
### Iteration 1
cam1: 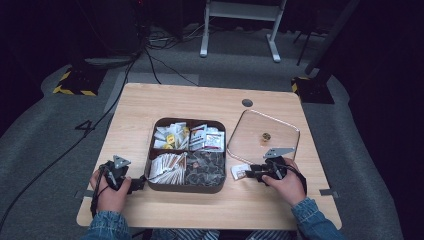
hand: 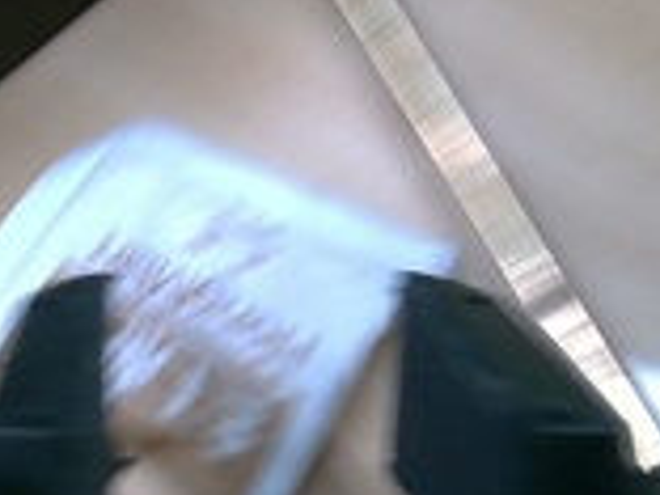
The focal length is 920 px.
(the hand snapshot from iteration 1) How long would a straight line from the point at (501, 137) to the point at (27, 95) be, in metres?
~0.081 m.

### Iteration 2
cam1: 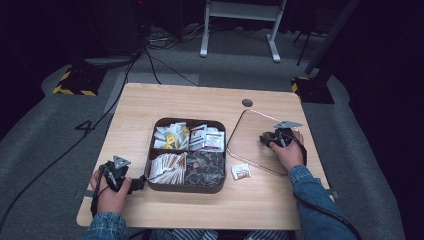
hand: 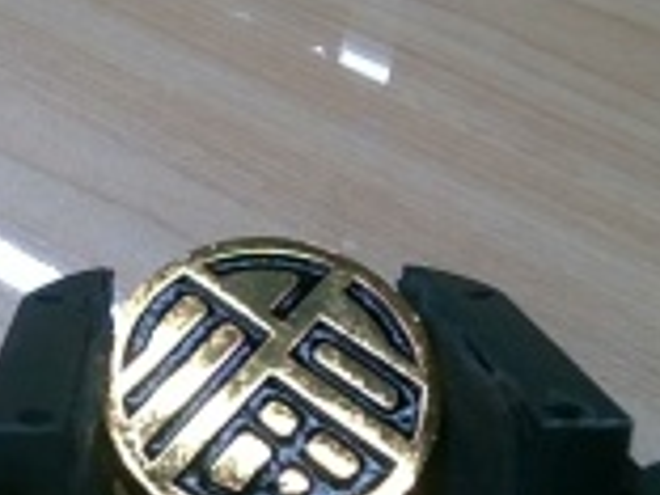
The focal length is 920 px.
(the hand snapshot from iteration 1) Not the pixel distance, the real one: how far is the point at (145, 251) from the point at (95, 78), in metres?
~0.040 m.
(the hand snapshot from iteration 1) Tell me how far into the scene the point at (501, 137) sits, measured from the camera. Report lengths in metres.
~0.148 m.
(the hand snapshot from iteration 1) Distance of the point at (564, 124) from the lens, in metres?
~0.148 m.
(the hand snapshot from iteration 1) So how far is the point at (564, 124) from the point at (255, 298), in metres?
~0.055 m.
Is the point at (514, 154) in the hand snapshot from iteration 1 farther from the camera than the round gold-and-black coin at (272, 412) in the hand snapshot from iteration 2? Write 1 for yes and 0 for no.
1
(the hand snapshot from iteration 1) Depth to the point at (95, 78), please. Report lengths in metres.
~0.159 m.
